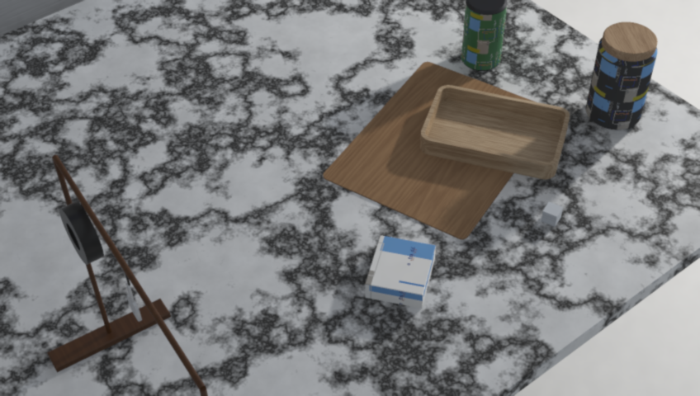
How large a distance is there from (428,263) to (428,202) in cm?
14.1

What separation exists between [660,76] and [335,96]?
1466mm

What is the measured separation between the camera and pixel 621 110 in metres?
1.57

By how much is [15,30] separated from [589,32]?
1740 mm

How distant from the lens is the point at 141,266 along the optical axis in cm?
142.7

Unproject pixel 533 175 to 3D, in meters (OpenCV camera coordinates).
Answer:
(0.273, -0.034, 1.529)

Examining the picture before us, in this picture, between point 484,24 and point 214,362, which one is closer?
point 214,362

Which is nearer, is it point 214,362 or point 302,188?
point 214,362

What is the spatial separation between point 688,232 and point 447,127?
0.39 m

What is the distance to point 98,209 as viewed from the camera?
1.50 metres

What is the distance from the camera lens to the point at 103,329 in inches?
52.73

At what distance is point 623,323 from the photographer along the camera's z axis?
2256 mm

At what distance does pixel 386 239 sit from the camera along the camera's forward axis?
1.42 meters

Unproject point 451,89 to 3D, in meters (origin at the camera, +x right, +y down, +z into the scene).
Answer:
(0.160, -0.172, 1.631)

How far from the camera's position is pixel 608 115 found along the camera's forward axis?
5.185 ft

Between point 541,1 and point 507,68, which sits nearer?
point 507,68

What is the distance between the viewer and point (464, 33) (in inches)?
66.01
